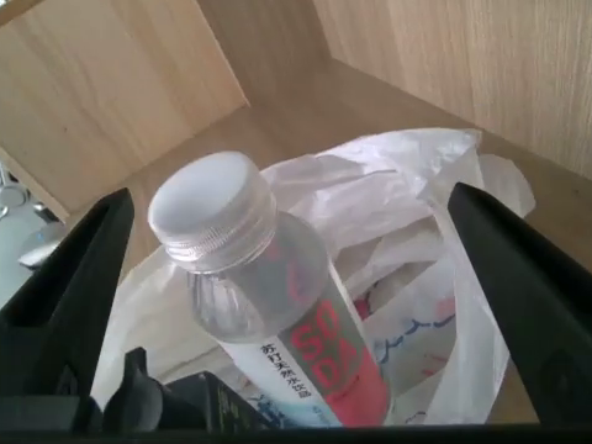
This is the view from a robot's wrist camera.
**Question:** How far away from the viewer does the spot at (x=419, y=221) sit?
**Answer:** around 11.7 inches

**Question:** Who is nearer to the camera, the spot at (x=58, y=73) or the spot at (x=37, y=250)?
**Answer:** the spot at (x=58, y=73)

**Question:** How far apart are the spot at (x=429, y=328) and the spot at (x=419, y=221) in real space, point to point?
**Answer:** around 3.1 inches

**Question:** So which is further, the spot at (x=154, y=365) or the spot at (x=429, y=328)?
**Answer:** the spot at (x=154, y=365)

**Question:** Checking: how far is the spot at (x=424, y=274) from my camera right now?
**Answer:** around 10.6 inches

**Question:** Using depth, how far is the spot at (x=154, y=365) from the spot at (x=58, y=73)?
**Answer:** around 15.6 inches

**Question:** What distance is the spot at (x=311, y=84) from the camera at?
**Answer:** around 22.4 inches

